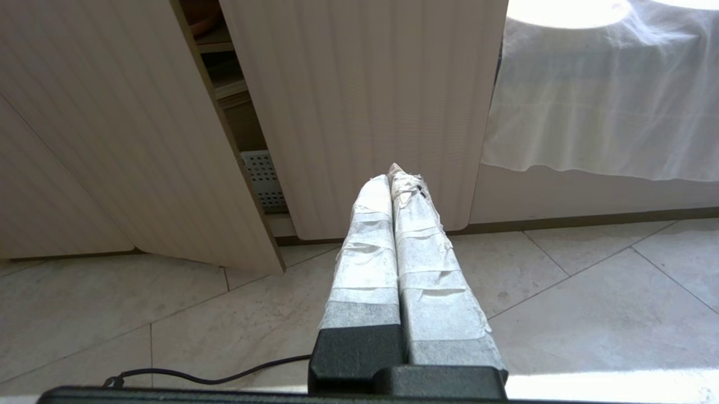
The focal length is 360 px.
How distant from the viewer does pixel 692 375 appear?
0.640 meters

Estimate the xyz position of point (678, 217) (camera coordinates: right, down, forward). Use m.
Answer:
(0.767, 0.034, 0.865)

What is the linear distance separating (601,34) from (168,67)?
0.686m

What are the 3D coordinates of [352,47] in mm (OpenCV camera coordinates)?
(-16, -239, 550)

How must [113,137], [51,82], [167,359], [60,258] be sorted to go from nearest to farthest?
[51,82] < [113,137] < [167,359] < [60,258]

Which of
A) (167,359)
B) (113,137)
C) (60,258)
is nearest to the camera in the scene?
(113,137)

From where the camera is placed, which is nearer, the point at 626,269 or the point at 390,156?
the point at 390,156

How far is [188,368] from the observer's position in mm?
731

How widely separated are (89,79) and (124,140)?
0.121 meters

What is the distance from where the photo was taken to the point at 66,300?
866mm

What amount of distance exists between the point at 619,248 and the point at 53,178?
124.5 cm

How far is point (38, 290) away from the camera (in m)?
0.893

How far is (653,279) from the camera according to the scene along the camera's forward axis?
0.770 metres

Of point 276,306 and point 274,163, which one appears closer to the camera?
point 274,163

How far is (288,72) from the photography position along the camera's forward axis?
57.5cm

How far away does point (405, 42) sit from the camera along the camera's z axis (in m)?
0.545

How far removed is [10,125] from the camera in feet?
2.072

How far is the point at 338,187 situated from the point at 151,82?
0.379m

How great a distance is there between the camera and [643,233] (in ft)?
2.792

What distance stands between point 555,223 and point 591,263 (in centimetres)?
11.9

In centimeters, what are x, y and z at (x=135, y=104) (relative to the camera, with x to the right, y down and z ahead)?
(-38.9, -17.0, 60.8)

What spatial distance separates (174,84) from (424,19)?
410 mm

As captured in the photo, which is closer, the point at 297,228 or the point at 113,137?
the point at 113,137
